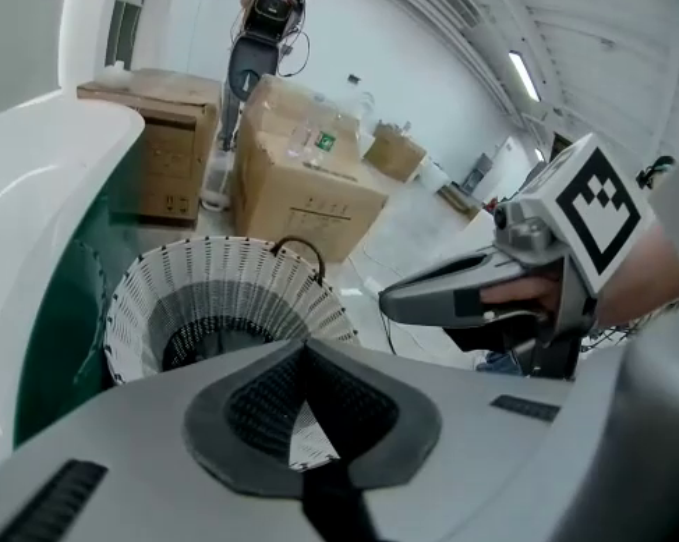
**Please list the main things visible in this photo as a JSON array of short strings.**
["woven basket", "cardboard boxes", "clear plastic bottles", "hand-held gripper", "ceiling light"]

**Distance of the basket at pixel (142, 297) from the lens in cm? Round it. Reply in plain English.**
Looks like 27 centimeters.

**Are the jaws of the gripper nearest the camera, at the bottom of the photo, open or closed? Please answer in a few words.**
Closed at the tips.

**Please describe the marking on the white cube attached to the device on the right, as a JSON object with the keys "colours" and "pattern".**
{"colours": ["black", "white"], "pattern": "square fiducial-style marker with a thick black border and a blocky black-and-white design inside"}

